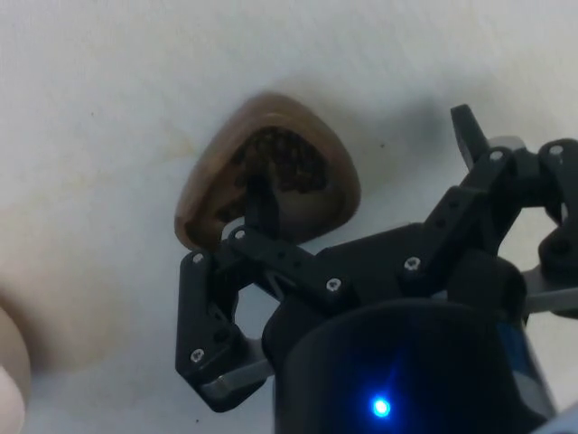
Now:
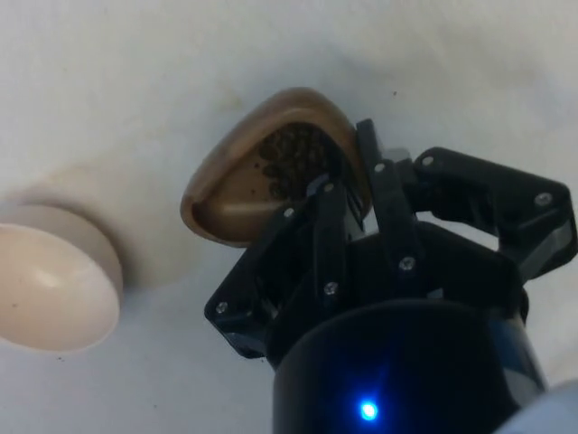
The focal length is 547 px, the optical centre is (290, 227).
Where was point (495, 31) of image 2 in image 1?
[506, 77]
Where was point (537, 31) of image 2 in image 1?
[553, 79]
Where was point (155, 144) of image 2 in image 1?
[77, 198]
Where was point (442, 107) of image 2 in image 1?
[438, 162]
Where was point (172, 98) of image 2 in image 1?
[102, 141]
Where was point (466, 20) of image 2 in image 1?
[474, 63]
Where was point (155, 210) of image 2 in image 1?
[75, 277]
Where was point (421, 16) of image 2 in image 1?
[422, 56]
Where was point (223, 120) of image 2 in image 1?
[169, 171]
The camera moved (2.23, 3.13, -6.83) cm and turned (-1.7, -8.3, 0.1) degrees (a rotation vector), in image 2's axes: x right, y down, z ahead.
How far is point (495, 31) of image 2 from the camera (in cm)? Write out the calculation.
Match in image 1: (506, 77)
Lens distortion: small
With the camera's turn undone = (506, 77) rotated by (1.7, 8.3, -0.1) degrees = (606, 47)
Parallax in x = 606 − 495 = 111 px
Pixels from centre = 606 − 290 = 316 px
Depth = (focal length × move right − pixels from centre × move ahead) ÷ parallax = (547 × 2.23 − 316 × (-6.83)) ÷ 111 = (1219.81 − (-2158.28)) ÷ 111 = 3378.09 ÷ 111 = 30.4 cm
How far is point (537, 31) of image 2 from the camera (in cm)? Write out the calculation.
Match in image 1: (553, 79)
Lens distortion: small
With the camera's turn undone = (553, 79) rotated by (1.7, 8.3, -0.1) degrees = (661, 47)
Parallax in x = 661 − 537 = 124 px
Pixels from centre = 661 − 290 = 371 px
Depth = (focal length × move right − pixels from centre × move ahead) ÷ parallax = (547 × 2.23 − 371 × (-6.83)) ÷ 124 = (1219.81 − (-2533.93)) ÷ 124 = 3753.74 ÷ 124 = 30.3 cm
